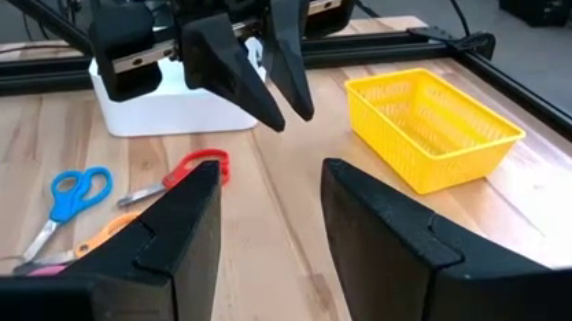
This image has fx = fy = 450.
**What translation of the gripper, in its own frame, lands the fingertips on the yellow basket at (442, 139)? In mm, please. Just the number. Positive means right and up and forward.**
[+216, -151, +355]

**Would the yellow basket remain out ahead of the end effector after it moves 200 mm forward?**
yes

